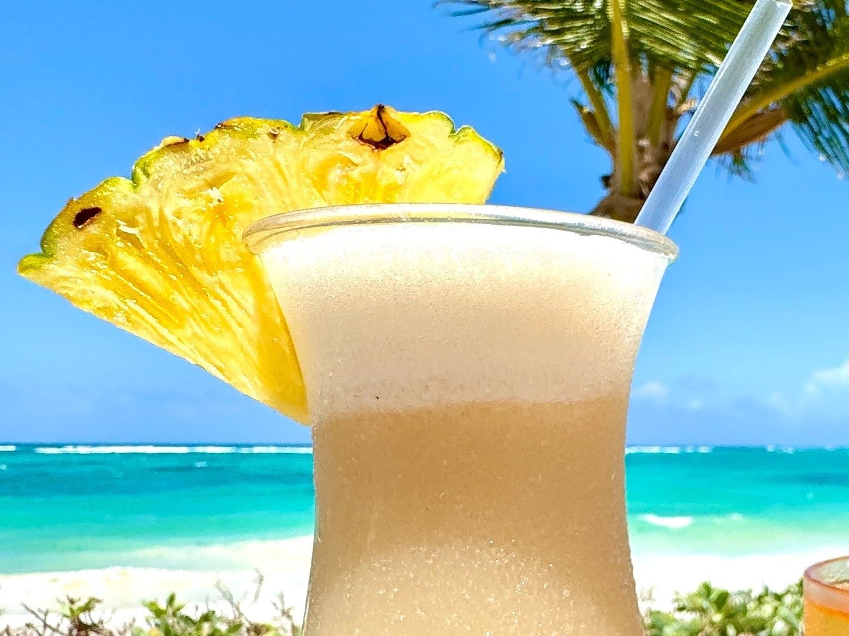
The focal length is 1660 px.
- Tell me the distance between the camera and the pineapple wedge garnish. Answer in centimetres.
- 32.5 cm
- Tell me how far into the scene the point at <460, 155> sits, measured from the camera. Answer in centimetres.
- 33.1 cm
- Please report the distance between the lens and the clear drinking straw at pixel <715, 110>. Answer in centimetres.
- 34.7 cm
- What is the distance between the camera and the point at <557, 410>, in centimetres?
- 31.0 cm
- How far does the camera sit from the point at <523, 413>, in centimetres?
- 30.6 cm
